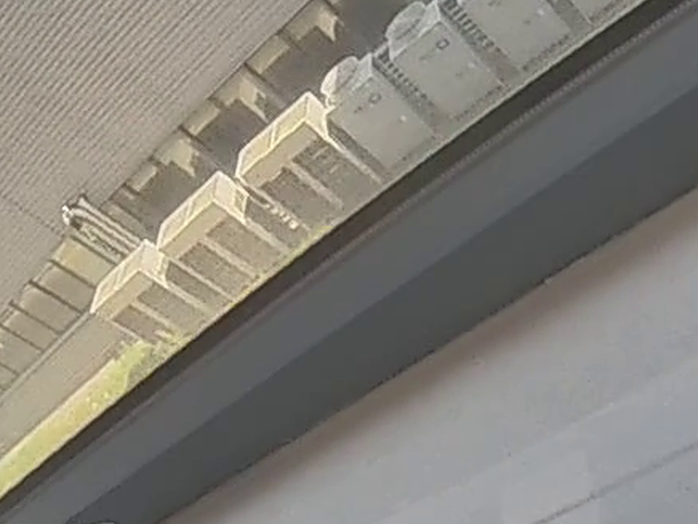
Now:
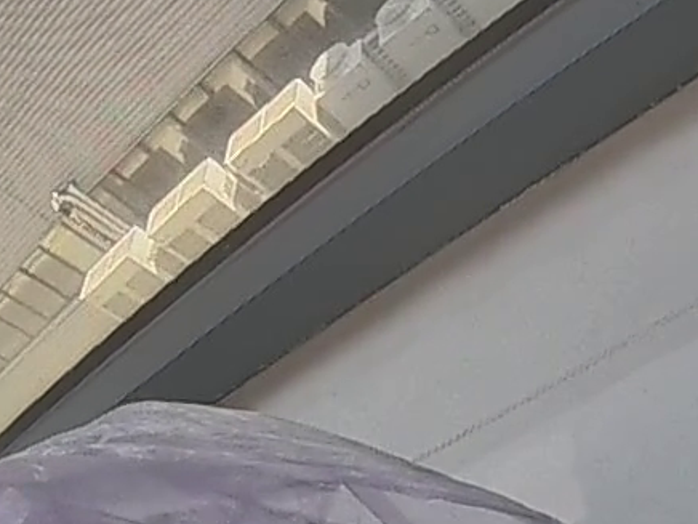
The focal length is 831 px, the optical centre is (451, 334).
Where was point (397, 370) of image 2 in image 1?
[436, 449]
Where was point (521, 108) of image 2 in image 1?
[571, 171]
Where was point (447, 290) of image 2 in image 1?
[489, 363]
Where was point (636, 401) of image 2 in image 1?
out of view
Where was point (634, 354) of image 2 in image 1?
out of view
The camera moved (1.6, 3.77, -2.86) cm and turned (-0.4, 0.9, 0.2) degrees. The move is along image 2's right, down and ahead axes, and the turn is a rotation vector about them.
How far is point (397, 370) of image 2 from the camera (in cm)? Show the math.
Same point in image 1: (436, 449)
Lens distortion: small
Corrected for the turn = (436, 449) rotated by (0.4, -0.9, -0.2) degrees = (423, 443)
Parallax in y = 443 - 370 = 73 px
Pixels from centre = 443 - 334 = 109 px
Depth = (focal length * move down - pixels from centre * move ahead) / parallax = (831 * 3.77 - 109 * (-2.86)) / 73 = (3132.87 - (-311.74)) / 73 = 3444.61 / 73 = 47.2 cm
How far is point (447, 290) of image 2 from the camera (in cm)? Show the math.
Same point in image 1: (489, 363)
Lens distortion: small
Corrected for the turn = (489, 363) rotated by (0.4, -0.9, -0.2) degrees = (476, 357)
Parallax in y = 357 - 290 = 67 px
Pixels from centre = 357 - 334 = 23 px
Depth = (focal length * move down - pixels from centre * move ahead) / parallax = (831 * 3.77 - 23 * (-2.86)) / 67 = (3132.87 - (-65.78)) / 67 = 3198.65 / 67 = 47.7 cm
